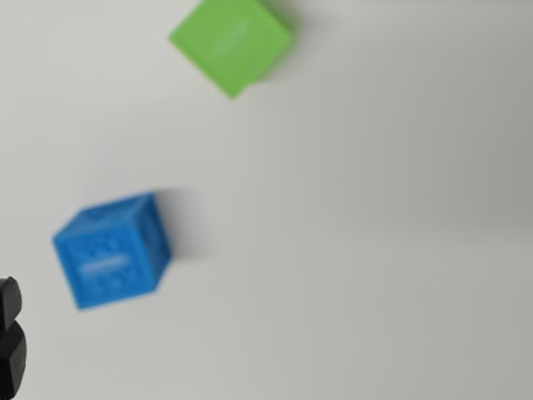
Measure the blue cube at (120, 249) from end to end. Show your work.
Actual size ≈ 7.4 cm
Edge pixels: (61, 265), (168, 237)
Size in the image = √((168 - 61)² + (265 - 237)²) = 111 px
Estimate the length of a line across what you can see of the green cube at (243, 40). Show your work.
Actual size ≈ 5.7 cm
Edge pixels: (202, 0), (271, 68)
Size in the image = √((271 - 202)² + (68 - 0)²) = 97 px
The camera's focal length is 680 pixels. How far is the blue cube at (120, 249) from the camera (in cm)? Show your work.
Depth = focal length · actual size / size in the image = 680 · 7.4 / 111 = 45.3 cm
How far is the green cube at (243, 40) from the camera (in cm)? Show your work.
Depth = focal length · actual size / size in the image = 680 · 5.7 / 97 = 40.0 cm
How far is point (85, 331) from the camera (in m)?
0.508
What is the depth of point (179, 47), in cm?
41.3
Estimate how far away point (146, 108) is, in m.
0.472
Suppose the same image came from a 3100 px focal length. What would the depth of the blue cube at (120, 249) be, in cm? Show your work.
Depth = focal length · actual size / size in the image = 3100 · 7.4 / 111 = 206.7 cm
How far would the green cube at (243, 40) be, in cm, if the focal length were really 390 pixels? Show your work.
Depth = focal length · actual size / size in the image = 390 · 5.7 / 97 = 22.9 cm
